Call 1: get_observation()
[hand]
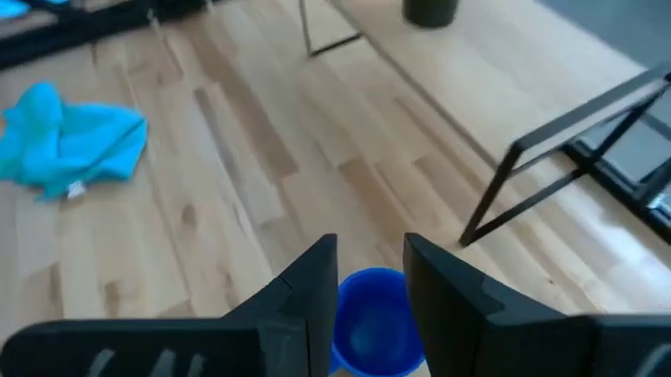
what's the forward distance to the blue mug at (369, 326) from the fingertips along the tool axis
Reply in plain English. About 7.3 in along the axis.
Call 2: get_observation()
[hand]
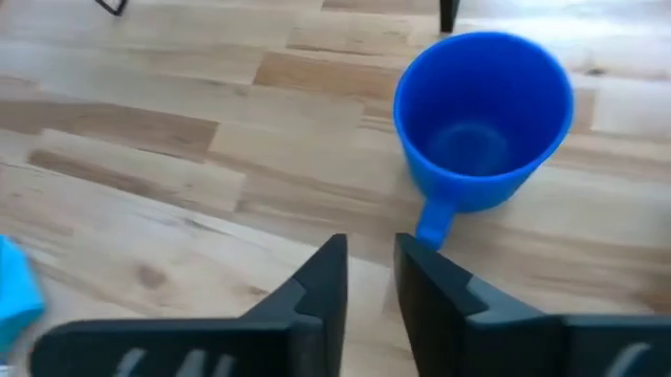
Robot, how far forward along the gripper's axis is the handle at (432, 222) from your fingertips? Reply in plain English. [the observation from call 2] 2.7 in ahead.
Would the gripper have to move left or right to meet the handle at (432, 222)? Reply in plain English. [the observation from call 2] Pretty sure it's right.
